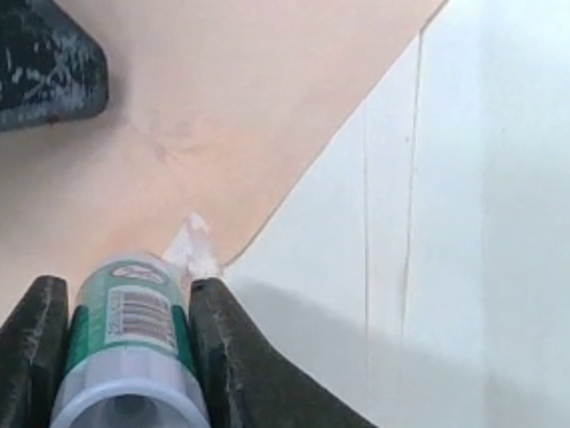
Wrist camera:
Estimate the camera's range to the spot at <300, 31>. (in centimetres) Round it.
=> 17
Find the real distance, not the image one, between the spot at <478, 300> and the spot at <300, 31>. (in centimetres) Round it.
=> 6
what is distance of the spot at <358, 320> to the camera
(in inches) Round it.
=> 7
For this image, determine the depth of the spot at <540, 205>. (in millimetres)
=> 176
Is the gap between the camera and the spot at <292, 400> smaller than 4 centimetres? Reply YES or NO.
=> NO
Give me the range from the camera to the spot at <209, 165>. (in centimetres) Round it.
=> 17
